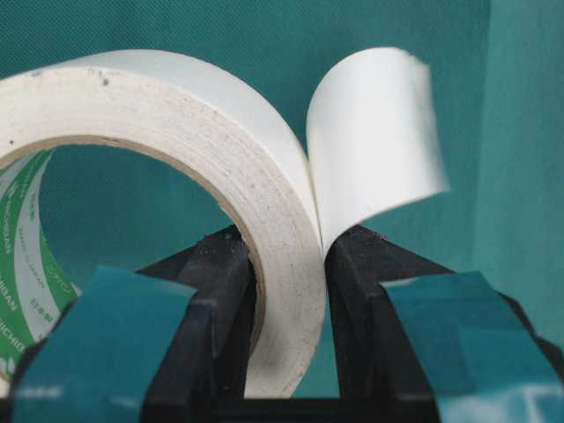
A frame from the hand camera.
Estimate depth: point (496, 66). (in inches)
10.1
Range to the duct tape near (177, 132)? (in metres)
0.114
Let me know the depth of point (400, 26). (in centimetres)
25.2
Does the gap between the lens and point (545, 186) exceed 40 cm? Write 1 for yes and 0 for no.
0
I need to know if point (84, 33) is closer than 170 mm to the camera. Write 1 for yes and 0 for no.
0
